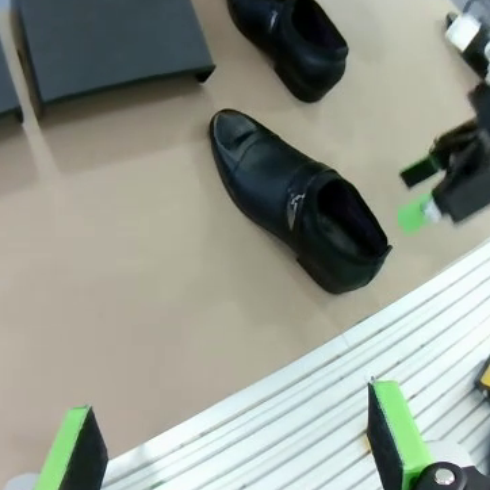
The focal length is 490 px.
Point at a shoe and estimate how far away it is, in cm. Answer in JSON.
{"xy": [288, 194], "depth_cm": 53.2}
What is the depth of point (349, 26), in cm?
76.1
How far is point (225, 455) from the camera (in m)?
0.632
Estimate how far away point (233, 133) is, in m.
0.585
